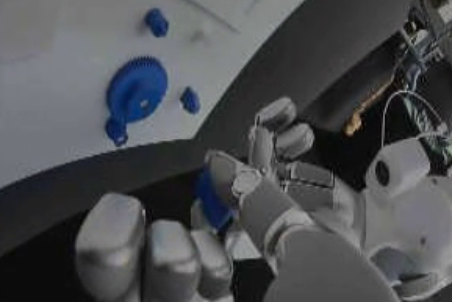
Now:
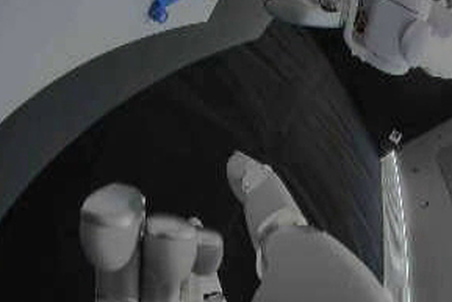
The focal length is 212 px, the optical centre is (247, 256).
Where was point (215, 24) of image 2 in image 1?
[204, 139]
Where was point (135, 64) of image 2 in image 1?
[98, 176]
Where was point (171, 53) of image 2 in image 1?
[148, 166]
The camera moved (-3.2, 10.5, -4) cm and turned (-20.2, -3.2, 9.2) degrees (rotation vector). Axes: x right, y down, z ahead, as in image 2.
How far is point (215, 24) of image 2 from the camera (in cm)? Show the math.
Same point in image 1: (204, 139)
Lens distortion: too large to triangulate
Estimated depth ~ 34.0 cm
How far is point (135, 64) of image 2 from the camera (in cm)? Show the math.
Same point in image 1: (98, 176)
Lens distortion: too large to triangulate
Estimated depth ~ 24.9 cm
